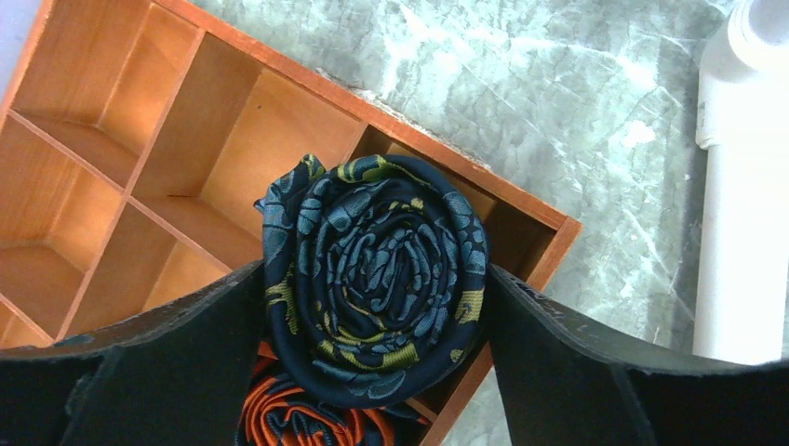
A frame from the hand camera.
The forward offset of the wooden compartment tray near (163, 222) from the gripper's fingertips along the gripper's pointing direction is 1.2 inches.
The left/right displacement of the white pipe near (743, 73) relative to the tool tip is 4.9 inches to the right.
Only counting the approach direction, the white pipe near (743, 73) is forward of the fingertip plane by 1.8 inches.
Distance from the fingertips to the fabric near (376, 239): 1.2 inches.
